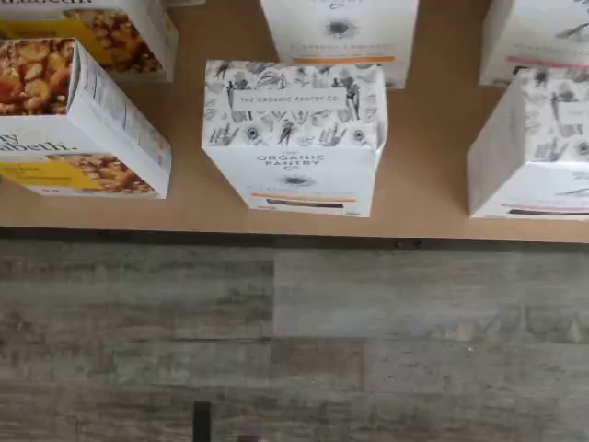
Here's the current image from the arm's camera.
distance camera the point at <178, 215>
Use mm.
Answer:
556 millimeters.
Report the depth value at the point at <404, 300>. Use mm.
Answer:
588 millimeters.
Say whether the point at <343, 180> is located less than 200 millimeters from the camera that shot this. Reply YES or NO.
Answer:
NO.
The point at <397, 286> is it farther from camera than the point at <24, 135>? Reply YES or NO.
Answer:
YES.
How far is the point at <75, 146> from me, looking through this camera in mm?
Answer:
415 millimeters.
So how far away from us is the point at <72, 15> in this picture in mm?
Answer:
467 millimeters.
